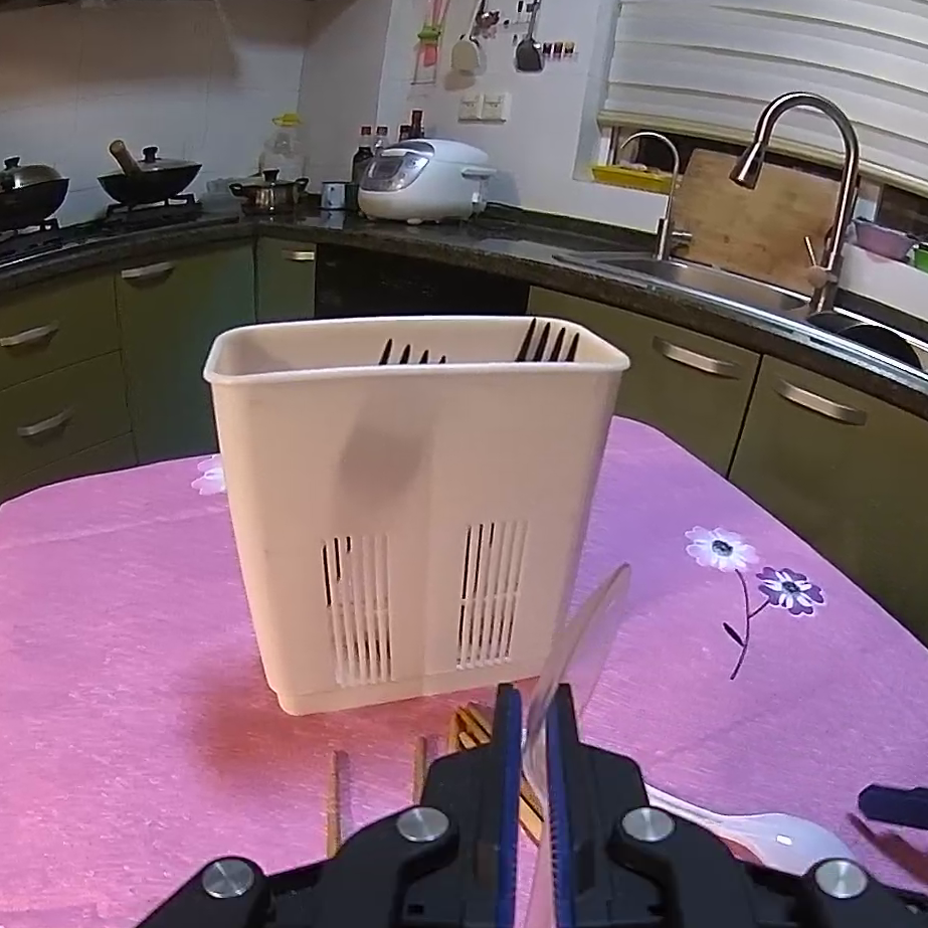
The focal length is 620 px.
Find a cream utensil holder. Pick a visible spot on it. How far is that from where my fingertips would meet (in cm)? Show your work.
Where the fingertips would meet: at (529, 715), depth ≈ 13.1 cm
Cream utensil holder: at (417, 507), depth ≈ 21.3 cm
Forward = object depth − fingertip depth = 21.3 − 13.1 = 8.2 cm
Right of the fingertips ≈ -3.9 cm
Down from the fingertips ≈ -5.1 cm
Straight-line distance = √(forward² + right² + down²) = √(8.2² + (-3.9)² + (-5.1)²) = 10.4 cm
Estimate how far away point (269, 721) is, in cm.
25.3
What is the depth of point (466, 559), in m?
0.236
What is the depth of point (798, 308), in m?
0.976
